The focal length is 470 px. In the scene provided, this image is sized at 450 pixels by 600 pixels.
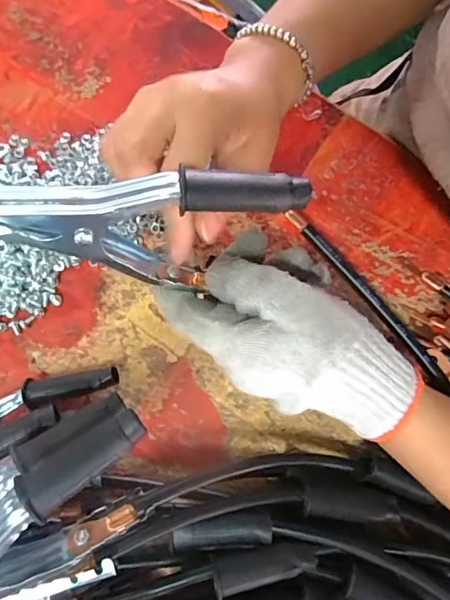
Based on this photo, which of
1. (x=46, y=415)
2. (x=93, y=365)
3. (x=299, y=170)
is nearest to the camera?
(x=46, y=415)

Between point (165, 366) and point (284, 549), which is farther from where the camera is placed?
point (165, 366)

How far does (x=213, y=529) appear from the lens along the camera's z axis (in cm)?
27.5

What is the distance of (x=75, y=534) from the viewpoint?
0.24m

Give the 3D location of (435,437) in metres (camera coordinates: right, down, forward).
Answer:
(0.107, 0.071, 0.243)

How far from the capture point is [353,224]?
0.37 meters

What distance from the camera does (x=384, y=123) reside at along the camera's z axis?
0.40 metres

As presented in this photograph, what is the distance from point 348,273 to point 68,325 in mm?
202

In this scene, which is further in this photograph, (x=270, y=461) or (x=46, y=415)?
(x=270, y=461)

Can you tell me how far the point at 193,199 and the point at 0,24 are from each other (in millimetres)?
322

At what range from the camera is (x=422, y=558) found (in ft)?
0.94

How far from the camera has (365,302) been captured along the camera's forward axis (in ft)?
1.03

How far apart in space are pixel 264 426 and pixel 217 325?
0.389 ft

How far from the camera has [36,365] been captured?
332 mm

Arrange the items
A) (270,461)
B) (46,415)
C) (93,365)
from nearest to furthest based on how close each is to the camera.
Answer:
(46,415)
(270,461)
(93,365)

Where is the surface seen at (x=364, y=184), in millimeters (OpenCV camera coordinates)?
(107, -89, 376)

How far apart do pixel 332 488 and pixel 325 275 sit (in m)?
0.13

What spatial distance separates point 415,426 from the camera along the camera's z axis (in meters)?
0.24

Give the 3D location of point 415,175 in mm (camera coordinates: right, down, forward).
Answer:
(149, -96, 382)

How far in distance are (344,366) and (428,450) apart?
0.07m

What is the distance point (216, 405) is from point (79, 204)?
18.1 centimetres

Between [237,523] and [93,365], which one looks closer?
[237,523]

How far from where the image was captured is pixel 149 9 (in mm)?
408
